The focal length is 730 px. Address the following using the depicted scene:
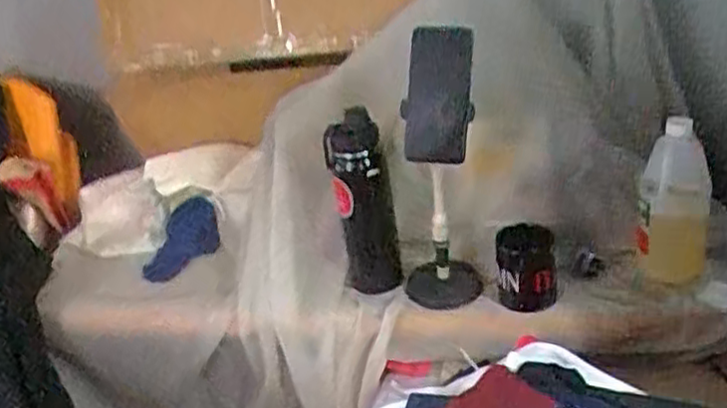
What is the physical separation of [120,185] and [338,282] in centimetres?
53.4

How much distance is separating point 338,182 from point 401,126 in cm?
13.7

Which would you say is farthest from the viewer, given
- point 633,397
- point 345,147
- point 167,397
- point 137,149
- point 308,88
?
point 137,149

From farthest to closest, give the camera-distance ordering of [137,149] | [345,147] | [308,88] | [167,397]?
1. [137,149]
2. [167,397]
3. [308,88]
4. [345,147]

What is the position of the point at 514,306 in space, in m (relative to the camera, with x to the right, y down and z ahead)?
(0.233, 0.158, 1.129)

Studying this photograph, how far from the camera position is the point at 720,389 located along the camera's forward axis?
102.5 centimetres

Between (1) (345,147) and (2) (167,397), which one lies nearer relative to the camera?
(1) (345,147)

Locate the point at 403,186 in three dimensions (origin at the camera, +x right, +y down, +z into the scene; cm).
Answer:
(6.2, -2.7, 112.1)

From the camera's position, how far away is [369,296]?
1.11 metres

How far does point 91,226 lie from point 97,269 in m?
0.09

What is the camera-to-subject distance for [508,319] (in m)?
1.03

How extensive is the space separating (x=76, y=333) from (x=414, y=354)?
661 millimetres

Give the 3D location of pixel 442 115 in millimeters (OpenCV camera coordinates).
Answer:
(122, -136, 1124)

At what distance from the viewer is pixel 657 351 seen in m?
1.02

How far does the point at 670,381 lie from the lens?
3.449 feet

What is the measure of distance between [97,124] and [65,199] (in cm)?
16.9

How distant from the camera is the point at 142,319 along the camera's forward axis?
1.28 meters

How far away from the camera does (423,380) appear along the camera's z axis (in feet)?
3.68

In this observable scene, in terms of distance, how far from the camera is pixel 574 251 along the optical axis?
1117mm

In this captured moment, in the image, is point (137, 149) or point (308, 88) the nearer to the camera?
point (308, 88)

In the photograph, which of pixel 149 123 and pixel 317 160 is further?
pixel 149 123

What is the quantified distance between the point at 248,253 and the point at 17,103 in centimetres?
78.6

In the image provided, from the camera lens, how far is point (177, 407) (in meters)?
1.29
